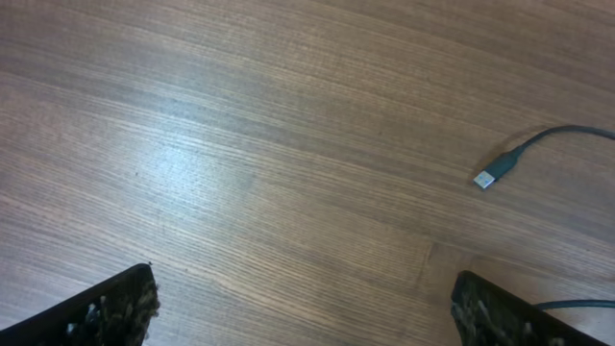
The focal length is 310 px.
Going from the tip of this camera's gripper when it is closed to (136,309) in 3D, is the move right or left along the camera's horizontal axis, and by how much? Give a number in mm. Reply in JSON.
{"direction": "left", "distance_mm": 46}

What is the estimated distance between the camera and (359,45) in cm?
29.0

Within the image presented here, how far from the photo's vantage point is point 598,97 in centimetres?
28.9

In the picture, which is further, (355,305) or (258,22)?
(258,22)

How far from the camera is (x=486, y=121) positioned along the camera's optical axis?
0.283 meters

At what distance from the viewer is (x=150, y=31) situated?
287mm

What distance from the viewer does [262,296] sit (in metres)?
0.259

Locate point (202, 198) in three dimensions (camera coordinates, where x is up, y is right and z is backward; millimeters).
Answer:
(-21, -91, -268)

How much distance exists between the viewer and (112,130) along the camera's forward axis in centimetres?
27.4

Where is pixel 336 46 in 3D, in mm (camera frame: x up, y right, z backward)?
(118, 27, -289)

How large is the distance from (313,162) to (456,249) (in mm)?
145

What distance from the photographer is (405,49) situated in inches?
11.44

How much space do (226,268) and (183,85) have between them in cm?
16.7

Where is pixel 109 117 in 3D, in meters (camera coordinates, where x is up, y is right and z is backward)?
(0.050, -0.177, -0.275)

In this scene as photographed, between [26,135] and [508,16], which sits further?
[508,16]

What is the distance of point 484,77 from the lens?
289 mm

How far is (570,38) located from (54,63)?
484mm

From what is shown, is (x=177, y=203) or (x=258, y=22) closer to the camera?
(x=177, y=203)

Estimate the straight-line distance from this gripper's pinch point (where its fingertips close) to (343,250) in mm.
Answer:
176

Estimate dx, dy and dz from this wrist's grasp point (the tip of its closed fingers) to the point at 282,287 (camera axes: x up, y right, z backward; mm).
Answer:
(-62, -21, -165)

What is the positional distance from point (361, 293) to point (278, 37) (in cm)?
24.1

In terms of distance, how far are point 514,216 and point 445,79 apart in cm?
13.8

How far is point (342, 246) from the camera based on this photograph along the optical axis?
0.266 m

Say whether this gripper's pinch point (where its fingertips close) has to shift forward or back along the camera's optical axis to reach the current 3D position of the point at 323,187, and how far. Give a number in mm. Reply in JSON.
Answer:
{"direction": "forward", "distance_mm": 177}

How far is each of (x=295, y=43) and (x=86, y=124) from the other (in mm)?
201
